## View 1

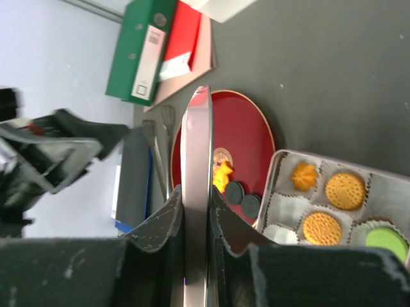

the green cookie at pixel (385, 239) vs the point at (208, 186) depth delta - 18.0 centimeters
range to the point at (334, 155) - 35.6 centimeters
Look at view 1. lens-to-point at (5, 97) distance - 32.3 centimeters
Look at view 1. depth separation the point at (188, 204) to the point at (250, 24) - 38.3 centimeters
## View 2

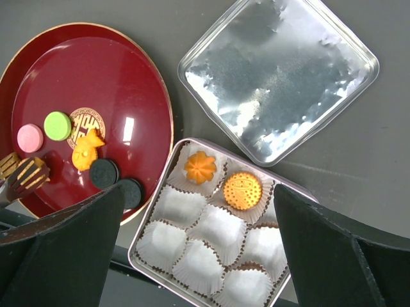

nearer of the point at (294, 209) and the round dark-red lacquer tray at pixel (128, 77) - the point at (294, 209)
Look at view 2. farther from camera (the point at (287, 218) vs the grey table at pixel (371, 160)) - the grey table at pixel (371, 160)
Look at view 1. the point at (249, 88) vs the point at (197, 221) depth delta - 37.8 centimeters
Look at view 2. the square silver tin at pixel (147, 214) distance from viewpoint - 31.6 centimeters
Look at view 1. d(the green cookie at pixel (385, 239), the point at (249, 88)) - 32.4 centimeters
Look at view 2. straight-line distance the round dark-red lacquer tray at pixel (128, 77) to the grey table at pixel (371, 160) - 33.9 centimeters
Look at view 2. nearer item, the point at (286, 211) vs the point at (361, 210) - the point at (286, 211)
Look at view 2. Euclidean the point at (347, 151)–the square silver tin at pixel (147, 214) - 26.0 centimeters
